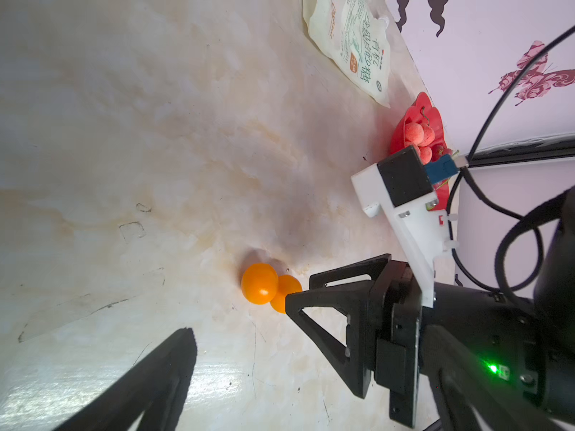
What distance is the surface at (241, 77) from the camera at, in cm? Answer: 22.0 centimeters.
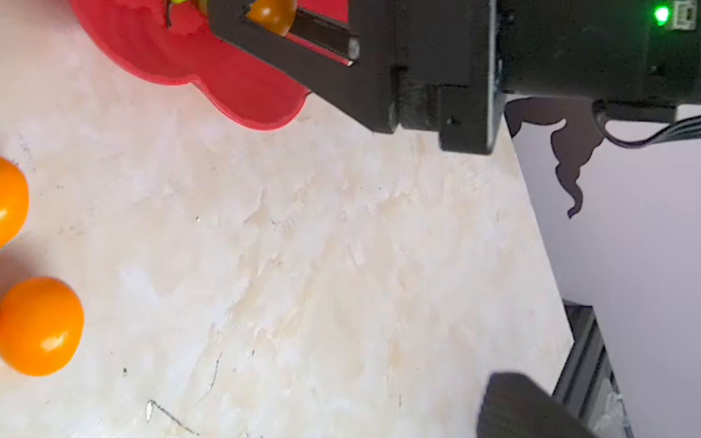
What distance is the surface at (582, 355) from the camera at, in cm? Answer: 75.9 centimeters.
